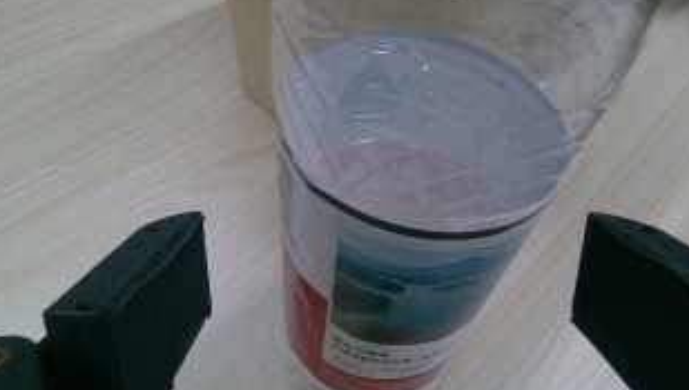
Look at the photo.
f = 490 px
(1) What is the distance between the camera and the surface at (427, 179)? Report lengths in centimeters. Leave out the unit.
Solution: 8.8
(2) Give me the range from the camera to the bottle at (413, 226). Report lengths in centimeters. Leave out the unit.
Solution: 8.6
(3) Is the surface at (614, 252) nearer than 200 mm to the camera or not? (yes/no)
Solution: Yes
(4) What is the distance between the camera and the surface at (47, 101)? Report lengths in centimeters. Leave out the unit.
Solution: 27.7
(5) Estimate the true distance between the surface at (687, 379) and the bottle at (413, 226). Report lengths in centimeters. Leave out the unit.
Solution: 4.7
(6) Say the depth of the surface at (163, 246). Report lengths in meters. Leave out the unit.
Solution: 0.084
